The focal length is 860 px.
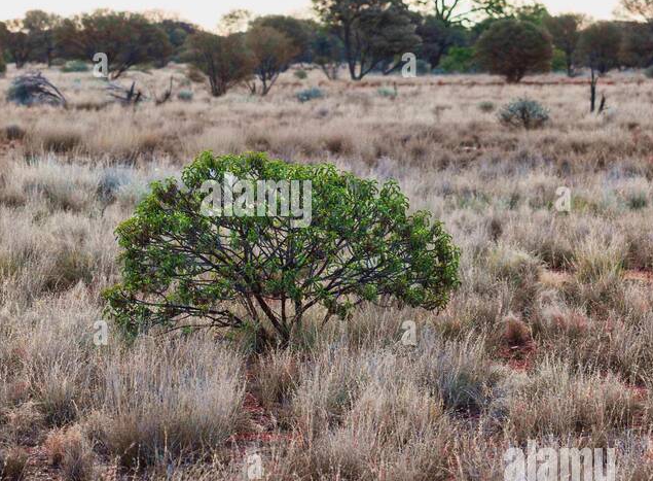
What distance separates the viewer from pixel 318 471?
411cm

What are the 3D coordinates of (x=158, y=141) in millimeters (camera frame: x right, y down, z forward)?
(-3559, -2094, 18117)

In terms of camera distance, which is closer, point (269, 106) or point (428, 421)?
point (428, 421)

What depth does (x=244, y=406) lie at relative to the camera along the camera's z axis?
5249 millimetres

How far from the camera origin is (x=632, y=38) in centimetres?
5667

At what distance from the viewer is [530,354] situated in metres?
6.48

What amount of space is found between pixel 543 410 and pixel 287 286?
6.33 feet

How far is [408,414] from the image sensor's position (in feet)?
15.6

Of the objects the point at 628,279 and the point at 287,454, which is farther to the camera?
the point at 628,279

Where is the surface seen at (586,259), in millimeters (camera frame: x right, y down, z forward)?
(2547, 184, 8753)

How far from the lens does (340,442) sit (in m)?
4.28

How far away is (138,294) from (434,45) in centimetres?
5880

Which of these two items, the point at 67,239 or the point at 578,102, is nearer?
the point at 67,239

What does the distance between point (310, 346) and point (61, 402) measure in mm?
1860

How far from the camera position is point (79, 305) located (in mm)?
6736

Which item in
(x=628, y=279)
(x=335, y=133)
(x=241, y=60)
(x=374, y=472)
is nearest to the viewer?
(x=374, y=472)

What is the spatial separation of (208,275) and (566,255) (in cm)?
442

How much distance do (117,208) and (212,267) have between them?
498 cm

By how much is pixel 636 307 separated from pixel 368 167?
8998 mm

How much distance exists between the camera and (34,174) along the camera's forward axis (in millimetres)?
12440

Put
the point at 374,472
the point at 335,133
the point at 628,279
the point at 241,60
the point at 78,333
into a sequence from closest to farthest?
the point at 374,472
the point at 78,333
the point at 628,279
the point at 335,133
the point at 241,60

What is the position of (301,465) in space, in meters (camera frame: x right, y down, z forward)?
(-0.12, 1.10, 4.22)

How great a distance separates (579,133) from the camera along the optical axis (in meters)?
21.0
